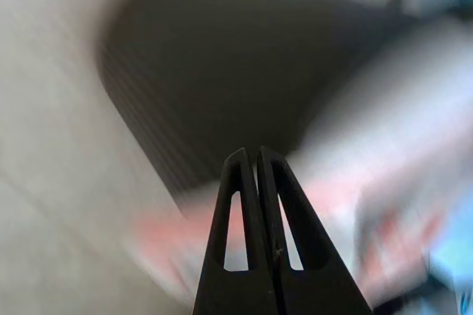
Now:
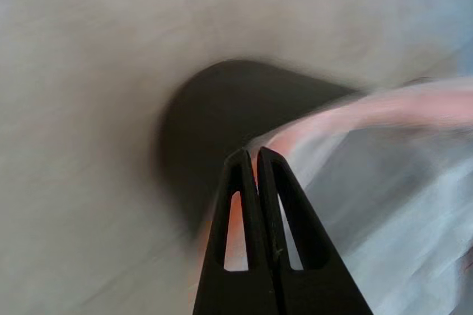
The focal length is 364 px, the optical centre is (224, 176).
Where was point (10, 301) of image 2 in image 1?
[23, 193]
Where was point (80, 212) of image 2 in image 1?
[76, 112]
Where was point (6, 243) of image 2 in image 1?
[11, 140]
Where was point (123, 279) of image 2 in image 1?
[124, 177]
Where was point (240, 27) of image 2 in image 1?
out of view
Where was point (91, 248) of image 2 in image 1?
[91, 146]
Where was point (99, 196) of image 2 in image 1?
[92, 96]
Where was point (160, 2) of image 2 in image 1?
out of view
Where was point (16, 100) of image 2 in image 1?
out of view
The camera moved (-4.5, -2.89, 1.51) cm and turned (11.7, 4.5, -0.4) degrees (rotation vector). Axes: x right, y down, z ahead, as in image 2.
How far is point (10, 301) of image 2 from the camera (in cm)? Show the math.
Match in image 1: (23, 193)
Lens distortion: small
Without the rotation = (23, 193) rotated by (-11.7, -4.5, 0.4) degrees = (-24, 270)
Shift in x = -24 - 10 = -34 px
Pixels from centre = -24 - 224 = -248 px
Depth = (focal length * move right - pixels from centre * move ahead) / shift = (364 * (-4.5) - (-248) * 1.51) / (-34) = (-1638 - (-374.48)) / (-34) = -1263.52 / (-34) = 37.2 cm
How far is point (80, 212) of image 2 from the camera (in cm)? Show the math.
Match in image 1: (76, 112)
Lens distortion: small
Without the rotation = (76, 112) rotated by (-11.7, -4.5, 0.4) degrees = (44, 185)
Shift in x = 44 - 80 = -36 px
Pixels from centre = 44 - 224 = -180 px
Depth = (focal length * move right - pixels from centre * move ahead) / shift = (364 * (-4.5) - (-180) * 1.51) / (-36) = (-1638 - (-271.8)) / (-36) = -1366.2 / (-36) = 38.0 cm
